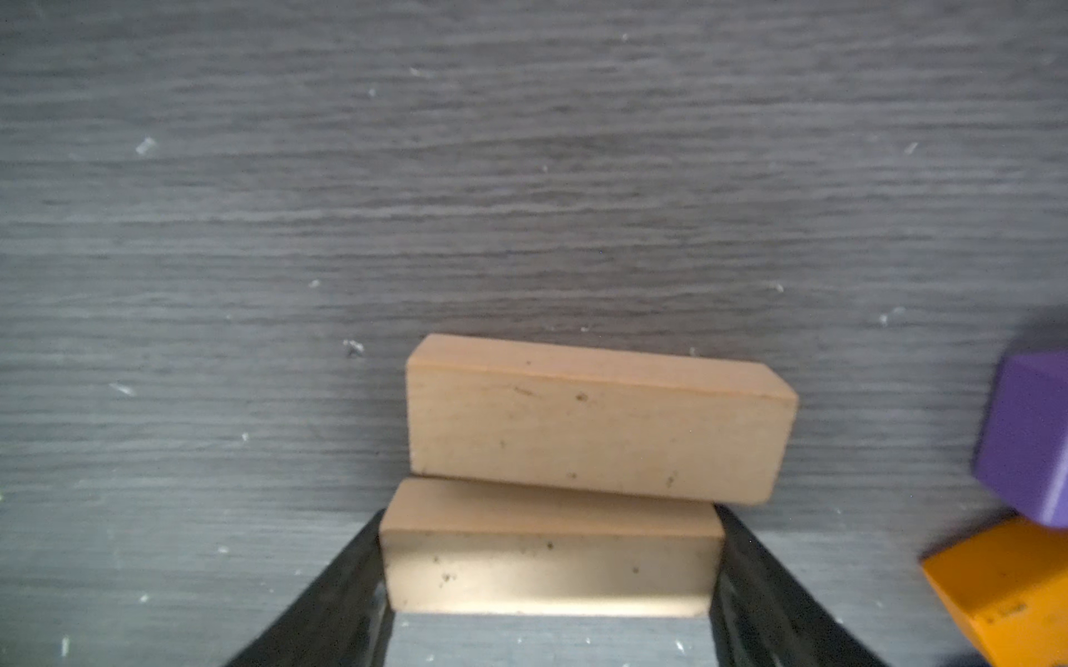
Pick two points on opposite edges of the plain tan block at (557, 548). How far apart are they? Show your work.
Physical size ≈ 7.0 cm
Edges: (381, 544), (720, 552)
Size in the image = sqrt((720 - 381)^2 + (552 - 544)^2) = 339 px
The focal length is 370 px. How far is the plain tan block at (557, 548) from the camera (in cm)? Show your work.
Depth = focal length * physical size / size in the image = 370 * 7.0 / 339 = 7.6 cm
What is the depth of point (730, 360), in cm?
8.3
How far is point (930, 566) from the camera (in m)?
0.097
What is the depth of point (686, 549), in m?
0.077
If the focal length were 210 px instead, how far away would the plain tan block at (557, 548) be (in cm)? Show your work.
Depth = focal length * physical size / size in the image = 210 * 7.0 / 339 = 4.3 cm
